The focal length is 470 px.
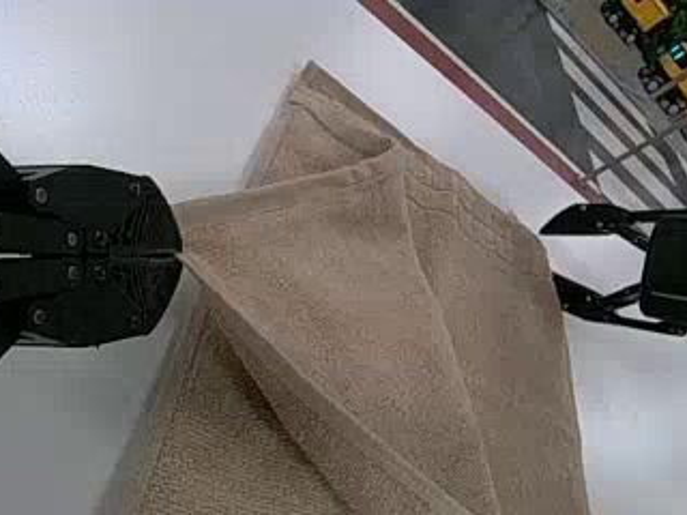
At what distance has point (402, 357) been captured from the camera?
29.5 cm

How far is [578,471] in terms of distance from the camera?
0.372 metres

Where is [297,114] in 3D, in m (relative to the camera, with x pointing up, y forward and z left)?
(0.108, 0.350, 0.035)

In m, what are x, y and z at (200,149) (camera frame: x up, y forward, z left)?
(0.067, 0.285, 0.088)

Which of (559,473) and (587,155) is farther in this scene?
(587,155)

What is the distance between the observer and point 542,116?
11.905ft

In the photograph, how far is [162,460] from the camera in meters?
0.194

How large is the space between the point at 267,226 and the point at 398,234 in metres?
0.112

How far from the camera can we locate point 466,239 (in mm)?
424

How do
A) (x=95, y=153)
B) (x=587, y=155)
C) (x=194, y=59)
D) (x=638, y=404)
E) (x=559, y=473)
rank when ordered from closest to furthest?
(x=95, y=153) → (x=194, y=59) → (x=559, y=473) → (x=638, y=404) → (x=587, y=155)

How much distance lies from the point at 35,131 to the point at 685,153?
8.332 m

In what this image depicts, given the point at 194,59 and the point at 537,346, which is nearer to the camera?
the point at 194,59

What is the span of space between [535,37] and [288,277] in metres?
5.354

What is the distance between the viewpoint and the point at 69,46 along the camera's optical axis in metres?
0.260

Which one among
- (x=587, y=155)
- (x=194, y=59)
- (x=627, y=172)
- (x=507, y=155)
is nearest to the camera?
(x=194, y=59)

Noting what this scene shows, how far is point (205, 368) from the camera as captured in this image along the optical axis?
224mm

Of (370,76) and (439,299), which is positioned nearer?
(439,299)

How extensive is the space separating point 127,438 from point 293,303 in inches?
4.22

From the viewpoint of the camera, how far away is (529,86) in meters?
3.772

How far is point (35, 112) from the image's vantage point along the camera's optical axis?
0.754 feet

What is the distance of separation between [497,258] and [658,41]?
9605mm

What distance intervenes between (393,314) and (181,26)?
249 mm

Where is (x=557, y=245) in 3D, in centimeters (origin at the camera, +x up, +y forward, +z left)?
(1.4, 55.2, -25.2)
